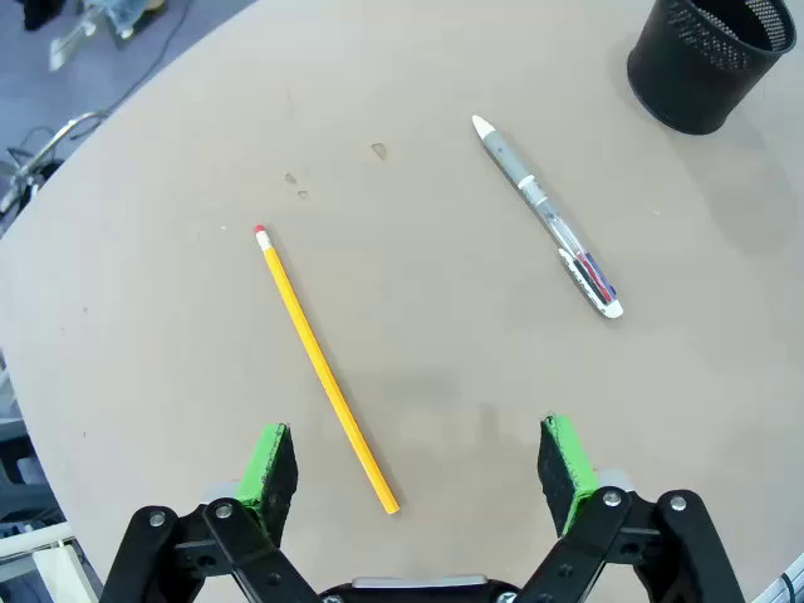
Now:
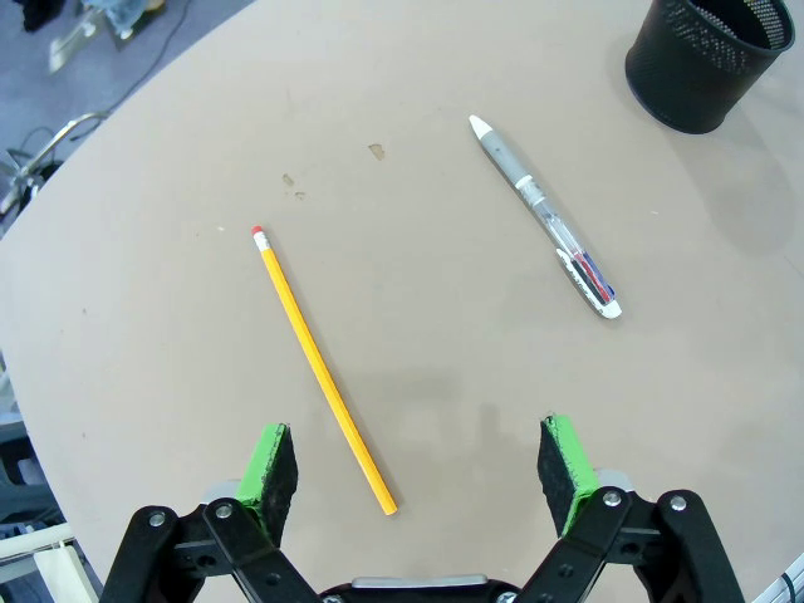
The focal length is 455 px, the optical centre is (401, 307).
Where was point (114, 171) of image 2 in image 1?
[116, 170]
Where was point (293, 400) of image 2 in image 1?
[295, 399]
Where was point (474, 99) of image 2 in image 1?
[475, 100]
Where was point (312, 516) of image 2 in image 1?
[313, 516]
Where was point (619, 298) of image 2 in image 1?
[621, 297]
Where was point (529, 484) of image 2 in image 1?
[529, 484]
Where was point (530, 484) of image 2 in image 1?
[530, 484]
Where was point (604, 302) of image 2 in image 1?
[606, 301]
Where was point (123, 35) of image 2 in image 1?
[124, 35]
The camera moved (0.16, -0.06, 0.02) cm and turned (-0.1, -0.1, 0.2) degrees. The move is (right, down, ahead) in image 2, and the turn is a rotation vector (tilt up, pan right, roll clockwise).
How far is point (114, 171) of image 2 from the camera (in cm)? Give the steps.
In image 1: (116, 170)
Lens distortion: too large to triangulate
Depth ≈ 29.7 cm
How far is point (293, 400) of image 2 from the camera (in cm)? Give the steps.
In image 1: (295, 399)
Lens distortion: small
Without the rotation = (295, 399) rotated by (0.1, 0.1, -0.2) degrees = (296, 399)
Shift in x = 296 − 293 = 3 px, too small to triangulate
Depth ≈ 25.7 cm
